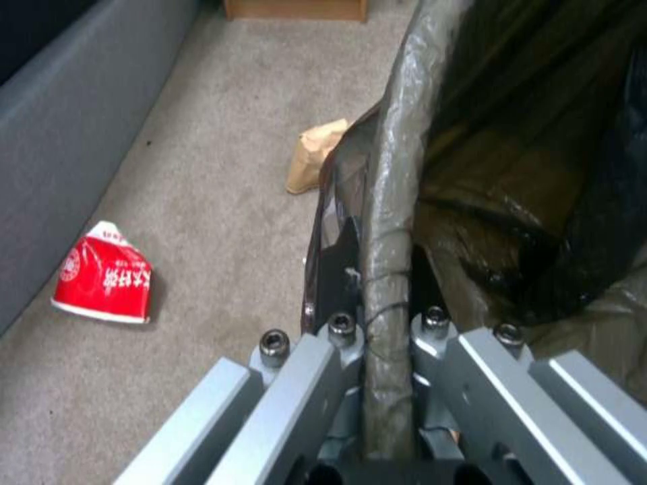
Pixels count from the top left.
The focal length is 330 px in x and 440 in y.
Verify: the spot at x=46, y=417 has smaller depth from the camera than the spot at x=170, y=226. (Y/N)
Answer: Y.
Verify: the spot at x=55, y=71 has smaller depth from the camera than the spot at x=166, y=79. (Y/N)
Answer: Y.
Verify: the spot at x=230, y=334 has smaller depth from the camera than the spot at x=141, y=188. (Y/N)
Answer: Y.
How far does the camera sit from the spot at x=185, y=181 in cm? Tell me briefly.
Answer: Around 62.7 centimeters.
